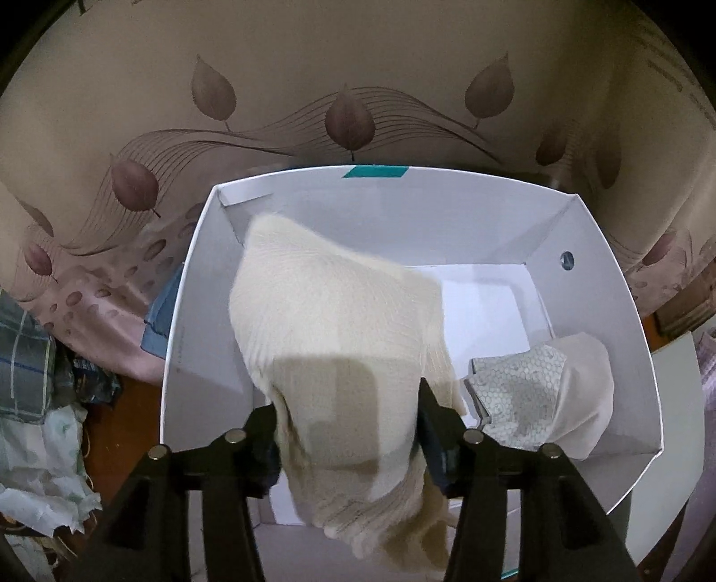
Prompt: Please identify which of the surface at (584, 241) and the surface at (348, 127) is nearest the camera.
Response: surface at (584, 241)

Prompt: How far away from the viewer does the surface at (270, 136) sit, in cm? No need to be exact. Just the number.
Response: 28

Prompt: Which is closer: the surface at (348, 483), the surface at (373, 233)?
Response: surface at (348, 483)

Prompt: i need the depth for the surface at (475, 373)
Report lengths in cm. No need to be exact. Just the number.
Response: 20

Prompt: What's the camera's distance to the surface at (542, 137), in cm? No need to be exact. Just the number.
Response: 25

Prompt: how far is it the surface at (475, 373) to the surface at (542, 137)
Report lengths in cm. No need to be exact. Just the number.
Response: 32

